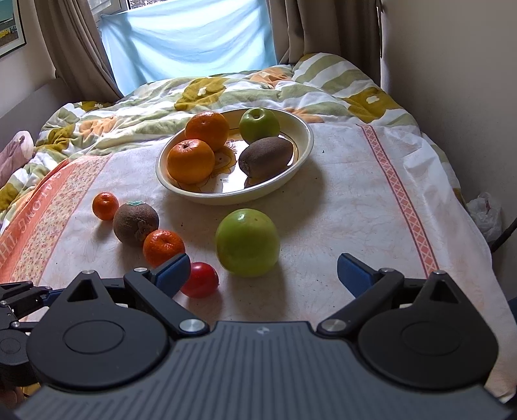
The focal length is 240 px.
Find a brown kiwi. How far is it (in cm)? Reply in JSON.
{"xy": [266, 158], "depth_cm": 25.2}
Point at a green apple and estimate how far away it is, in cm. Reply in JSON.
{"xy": [246, 235], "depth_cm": 17.4}
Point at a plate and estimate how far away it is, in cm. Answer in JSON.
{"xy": [219, 194], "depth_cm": 22.7}
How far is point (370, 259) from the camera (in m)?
0.193
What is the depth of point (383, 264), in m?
0.188
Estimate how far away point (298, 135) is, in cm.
31.3
